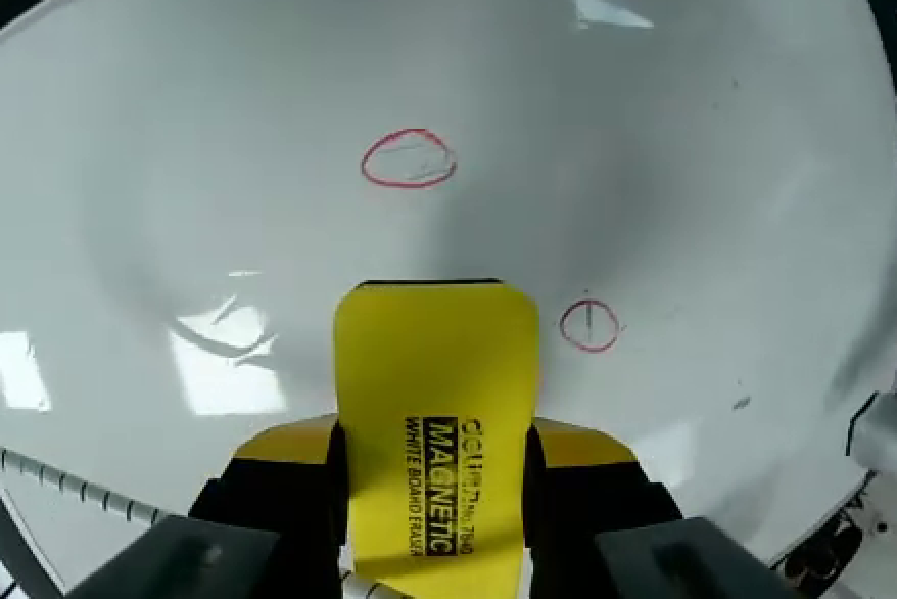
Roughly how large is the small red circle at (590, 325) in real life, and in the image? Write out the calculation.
Physical size ≈ 2.5 cm
Edges: (576, 346), (606, 304)
Size in the image = sqrt((606 - 576)^2 + (346 - 304)^2) = 52 px
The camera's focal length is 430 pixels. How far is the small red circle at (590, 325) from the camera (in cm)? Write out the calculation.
Depth = focal length * physical size / size in the image = 430 * 2.5 / 52 = 20.7 cm
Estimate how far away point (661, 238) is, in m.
0.20
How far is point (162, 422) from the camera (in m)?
0.18
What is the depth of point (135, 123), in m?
0.17
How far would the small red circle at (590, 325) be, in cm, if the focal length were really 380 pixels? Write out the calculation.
Depth = focal length * physical size / size in the image = 380 * 2.5 / 52 = 18.3 cm
